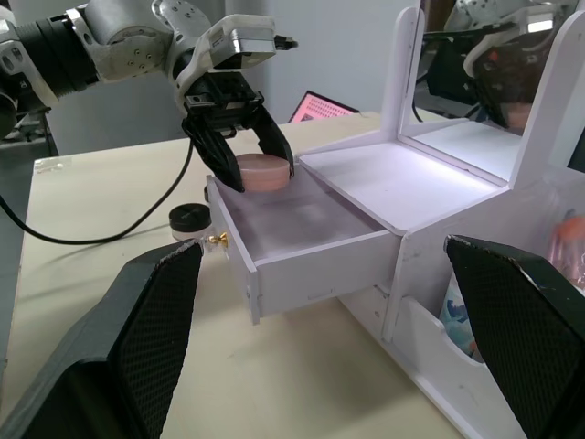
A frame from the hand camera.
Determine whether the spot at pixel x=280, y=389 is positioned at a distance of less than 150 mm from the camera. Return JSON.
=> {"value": false}
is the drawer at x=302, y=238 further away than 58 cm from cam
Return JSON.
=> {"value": false}
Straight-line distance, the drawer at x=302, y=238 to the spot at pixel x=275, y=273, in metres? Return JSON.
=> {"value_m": 0.097}
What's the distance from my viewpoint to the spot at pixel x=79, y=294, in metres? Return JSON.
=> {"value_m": 0.349}
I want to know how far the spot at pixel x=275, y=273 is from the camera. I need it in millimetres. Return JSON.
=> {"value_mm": 217}
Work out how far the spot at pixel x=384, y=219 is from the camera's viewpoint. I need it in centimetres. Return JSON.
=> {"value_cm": 24.8}
